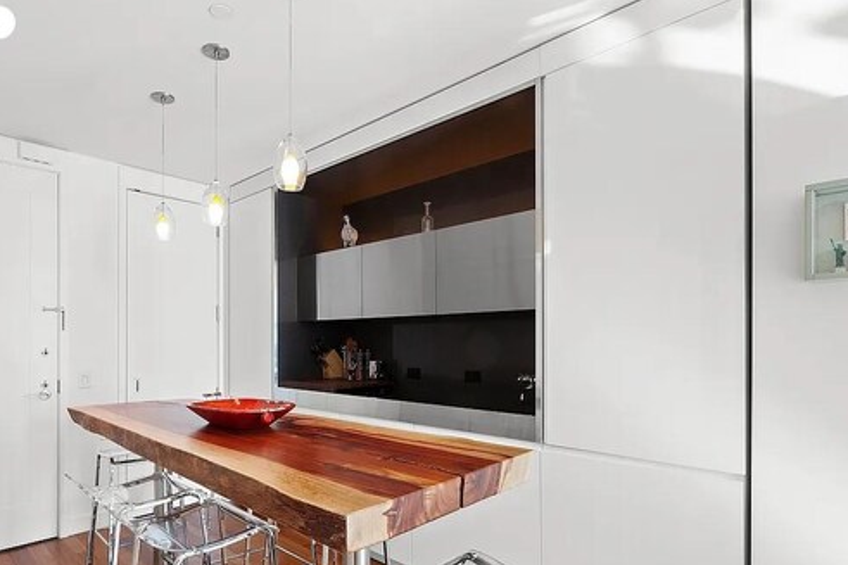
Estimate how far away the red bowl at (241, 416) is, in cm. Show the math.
Opposite edges: (187, 406), (295, 406)
Real span ≈ 38.5 cm
Apparent span = 295 - 187 = 108 px
Focal length ≈ 550 px
Depth = focal length × real span / apparent span = 550 × 38.5 / 108 = 196.1 cm
